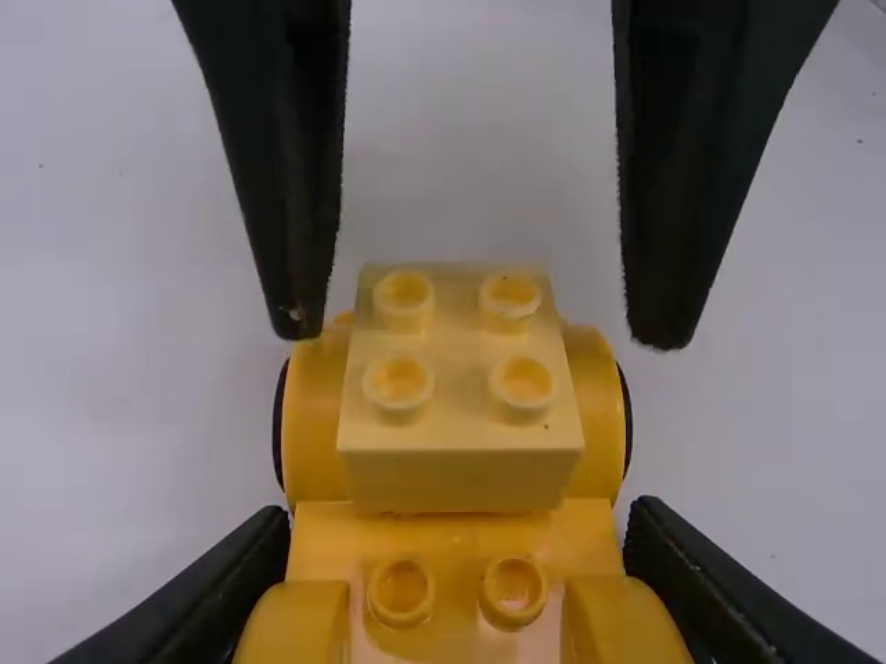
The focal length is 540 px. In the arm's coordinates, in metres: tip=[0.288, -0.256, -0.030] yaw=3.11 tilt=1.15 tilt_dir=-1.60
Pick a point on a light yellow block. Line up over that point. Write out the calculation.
Light yellow block: pixel (460, 421)
Where the gripper would land: (457, 533)
Gap right in the picture ≈ 0.001 m
Gap up in the picture ≈ 0.005 m
Picture right, in the arm's axes = (cos(yaw), sin(yaw)) = (cos(3.11), sin(3.11)) = (-1.000, 0.032)
Picture up, in the arm's axes = (-sin(yaw), cos(yaw)) = (-0.032, -1.000)
Move = gap right × picture right + gap up × picture up = 0.001 × (-1.000, 0.032) + 0.005 × (-0.032, -1.000) = (-0.001, -0.005) m
New position = tip + move = (0.288, -0.256) + (-0.001, -0.005) = (0.287, -0.261) m
Length of the move = √((-0.001)² + (-0.005)²) = 0.005 m
Already lined up (within 0.02 m)? 0.005 < 0.02, so yes
